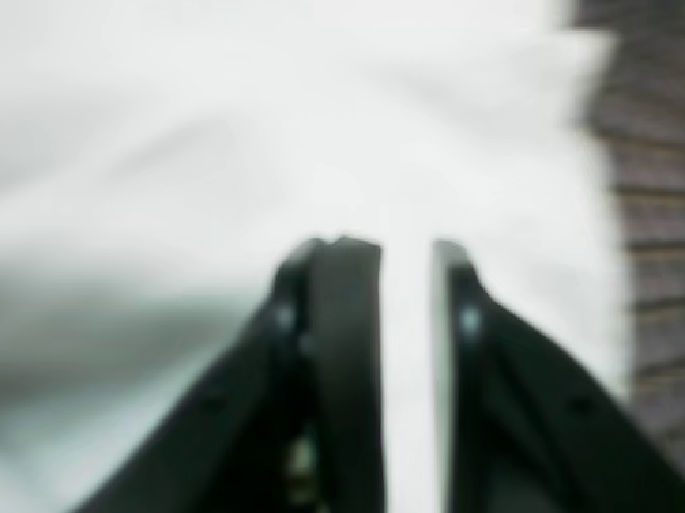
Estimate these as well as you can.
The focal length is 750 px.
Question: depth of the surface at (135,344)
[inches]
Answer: 6.3 in

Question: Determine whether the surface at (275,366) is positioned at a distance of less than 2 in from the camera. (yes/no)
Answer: No

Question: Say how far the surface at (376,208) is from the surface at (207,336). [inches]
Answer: 2.9 in

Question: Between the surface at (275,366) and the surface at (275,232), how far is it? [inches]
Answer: 4.1 in

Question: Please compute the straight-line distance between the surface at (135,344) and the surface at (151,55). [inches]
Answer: 2.8 in

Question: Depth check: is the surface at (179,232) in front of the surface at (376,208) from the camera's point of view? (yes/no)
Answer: Yes

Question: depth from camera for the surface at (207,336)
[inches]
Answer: 6.8 in

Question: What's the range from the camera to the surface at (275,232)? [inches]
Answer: 7.7 in

